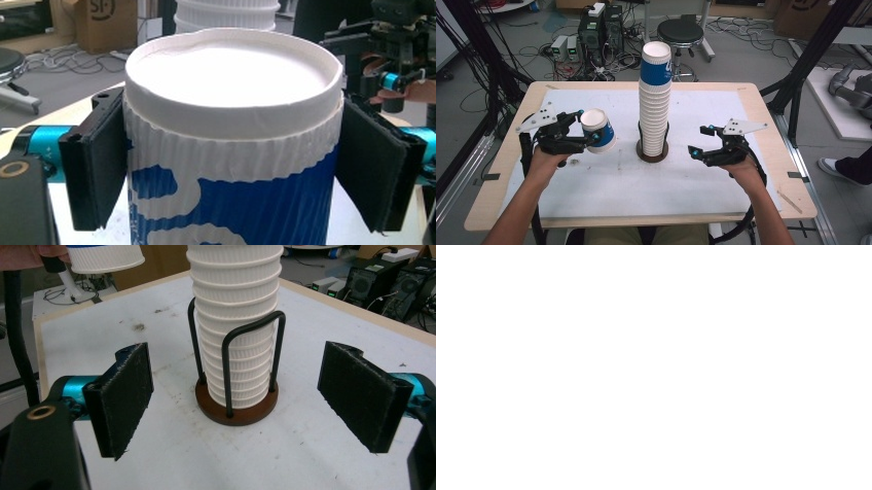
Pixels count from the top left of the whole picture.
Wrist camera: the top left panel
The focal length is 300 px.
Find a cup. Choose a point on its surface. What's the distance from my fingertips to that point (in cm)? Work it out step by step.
Where the fingertips would meet: at (225, 123), depth ≈ 11.4 cm
Cup: at (231, 166), depth ≈ 6.8 cm
Ahead = object depth - fingertip depth = 6.8 - 11.4 = -4.6 cm
Right of the fingertips ≈ -0.2 cm
Down from the fingertips ≈ 0.7 cm
Distance = √(ahead² + right² + down²) = √((-4.6)² + (-0.2)² + 0.7²) = 4.7 cm
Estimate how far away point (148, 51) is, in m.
0.097
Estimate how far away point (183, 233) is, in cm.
7.6
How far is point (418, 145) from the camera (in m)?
0.068
